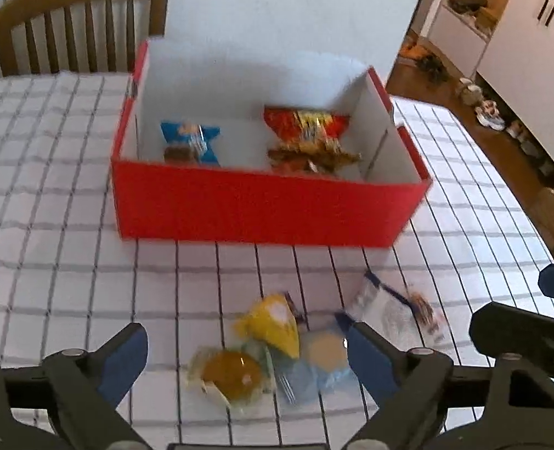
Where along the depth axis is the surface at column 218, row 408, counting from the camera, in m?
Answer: About 0.296 m.
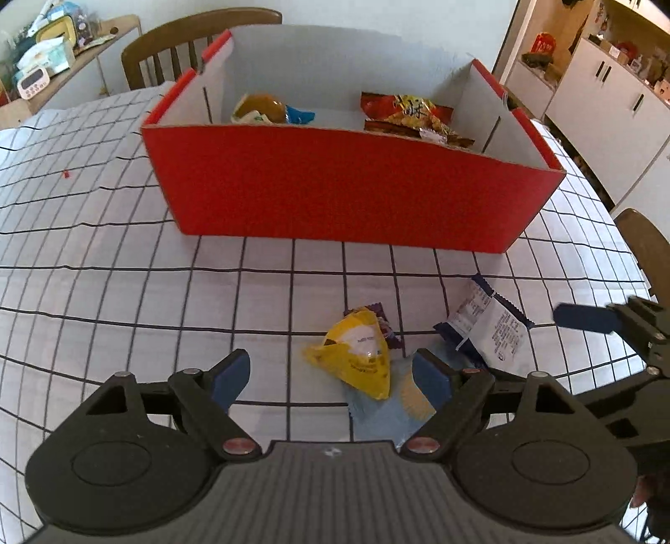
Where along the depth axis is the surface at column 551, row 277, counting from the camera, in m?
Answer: About 0.253 m.
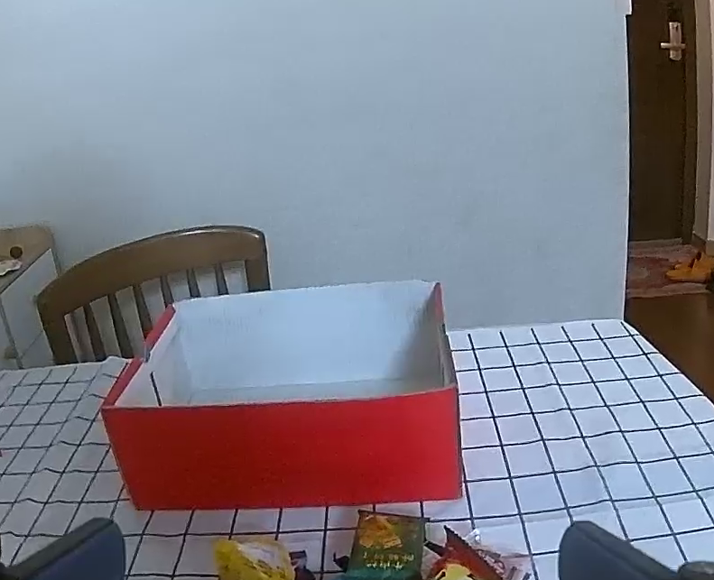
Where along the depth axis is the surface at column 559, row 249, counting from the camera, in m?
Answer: About 1.478 m.
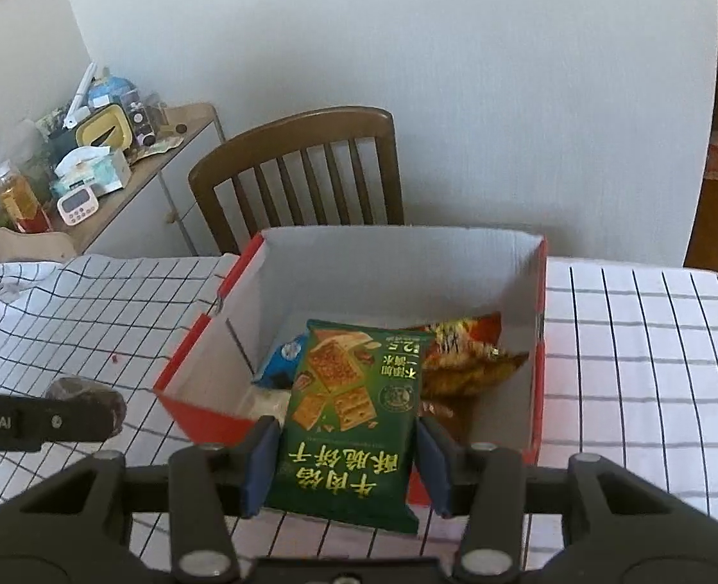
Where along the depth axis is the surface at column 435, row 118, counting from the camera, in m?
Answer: About 1.100 m.
